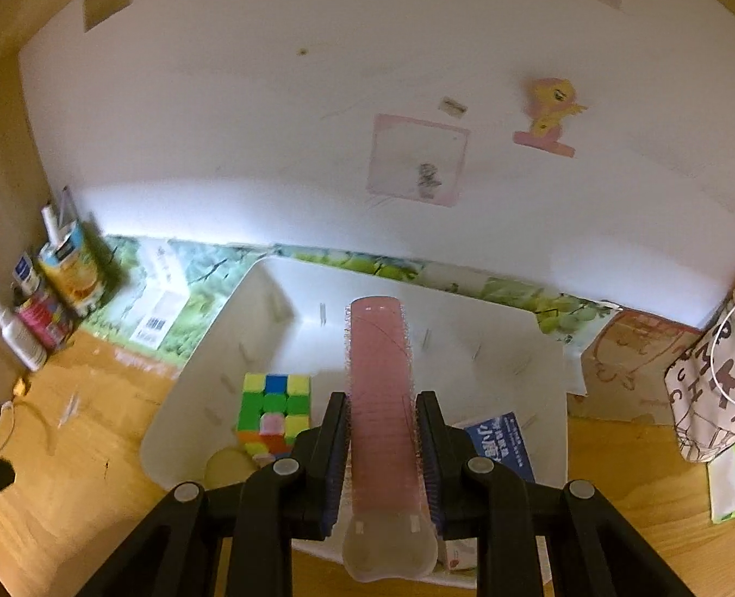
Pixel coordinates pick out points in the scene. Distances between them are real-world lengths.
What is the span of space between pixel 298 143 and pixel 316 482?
0.254 metres

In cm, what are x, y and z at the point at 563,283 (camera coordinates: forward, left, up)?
(28.7, -19.0, 1.6)

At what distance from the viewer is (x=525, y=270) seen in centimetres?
28.9

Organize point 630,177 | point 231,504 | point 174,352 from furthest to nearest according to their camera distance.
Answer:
point 174,352 > point 630,177 > point 231,504

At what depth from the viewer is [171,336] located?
375 millimetres

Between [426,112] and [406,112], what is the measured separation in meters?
0.014

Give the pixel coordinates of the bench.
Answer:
(80,453)

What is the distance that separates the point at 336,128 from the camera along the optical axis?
0.237 meters

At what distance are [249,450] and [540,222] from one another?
0.302m

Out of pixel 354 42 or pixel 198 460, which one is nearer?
pixel 354 42

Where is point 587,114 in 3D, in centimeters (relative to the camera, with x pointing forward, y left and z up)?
(17.7, -15.7, 13.8)

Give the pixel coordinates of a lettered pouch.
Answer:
(727, 399)

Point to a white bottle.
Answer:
(18, 337)

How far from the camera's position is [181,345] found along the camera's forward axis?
14.42 inches

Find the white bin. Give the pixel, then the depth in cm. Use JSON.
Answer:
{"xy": [493, 361], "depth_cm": 34.7}

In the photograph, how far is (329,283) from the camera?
13.39 inches

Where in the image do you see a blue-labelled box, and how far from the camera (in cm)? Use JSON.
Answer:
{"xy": [504, 442], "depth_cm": 21.8}

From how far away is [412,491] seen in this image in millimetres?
86

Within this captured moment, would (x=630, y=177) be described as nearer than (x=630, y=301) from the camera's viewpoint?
Yes

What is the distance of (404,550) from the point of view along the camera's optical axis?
0.248 ft

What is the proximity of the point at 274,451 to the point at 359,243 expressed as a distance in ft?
0.651

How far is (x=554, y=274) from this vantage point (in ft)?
0.927
